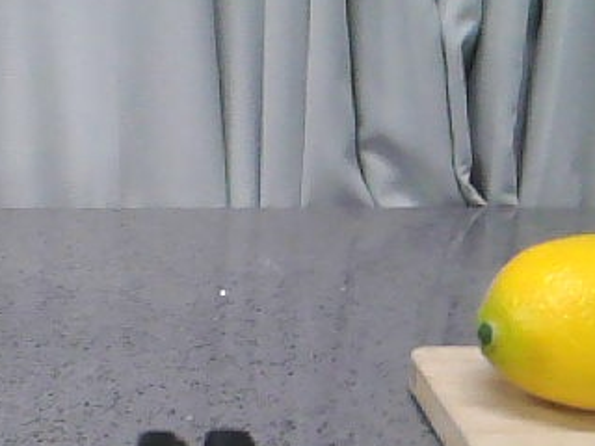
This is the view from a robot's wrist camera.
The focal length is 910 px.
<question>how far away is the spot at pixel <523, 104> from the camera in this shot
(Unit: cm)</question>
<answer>73.8 cm, roughly.</answer>
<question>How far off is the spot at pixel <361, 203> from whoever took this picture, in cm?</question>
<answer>The depth is 74.2 cm.</answer>
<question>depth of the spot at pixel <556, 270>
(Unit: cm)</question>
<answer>It's roughly 34.4 cm from the lens.</answer>
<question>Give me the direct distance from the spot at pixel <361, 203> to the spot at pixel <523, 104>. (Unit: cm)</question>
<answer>Around 14.4 cm.</answer>
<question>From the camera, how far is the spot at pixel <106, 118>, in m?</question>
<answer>0.694 m from the camera.</answer>
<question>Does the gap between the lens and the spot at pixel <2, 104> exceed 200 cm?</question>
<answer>no</answer>
